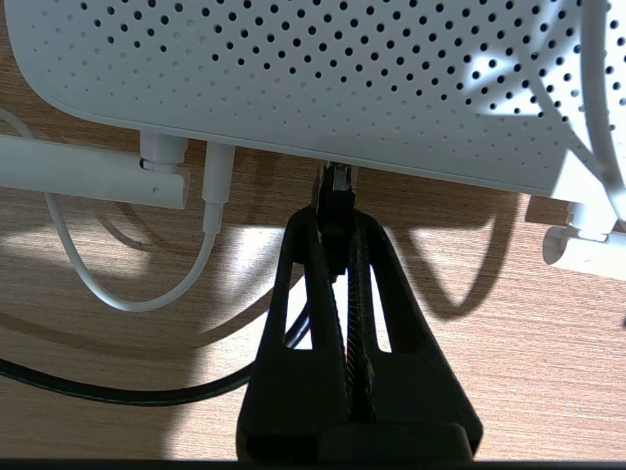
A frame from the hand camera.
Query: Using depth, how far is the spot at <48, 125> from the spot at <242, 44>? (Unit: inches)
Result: roughly 3.3 inches
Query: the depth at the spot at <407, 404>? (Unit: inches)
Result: 3.0 inches, roughly.
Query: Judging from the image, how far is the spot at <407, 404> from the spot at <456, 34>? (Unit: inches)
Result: The distance is about 3.2 inches.
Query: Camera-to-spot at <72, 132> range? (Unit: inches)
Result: The spot at <72, 132> sits about 5.5 inches away.
